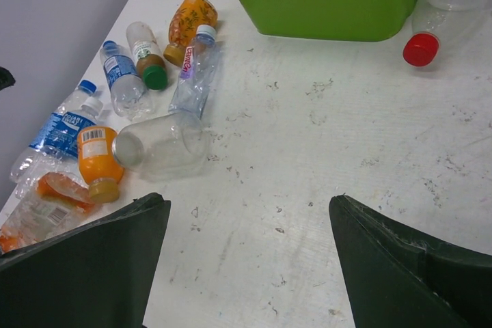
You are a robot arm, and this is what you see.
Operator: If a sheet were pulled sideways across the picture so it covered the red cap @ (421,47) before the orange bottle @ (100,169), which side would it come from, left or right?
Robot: Right
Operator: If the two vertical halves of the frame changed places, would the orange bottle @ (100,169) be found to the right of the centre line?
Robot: Yes
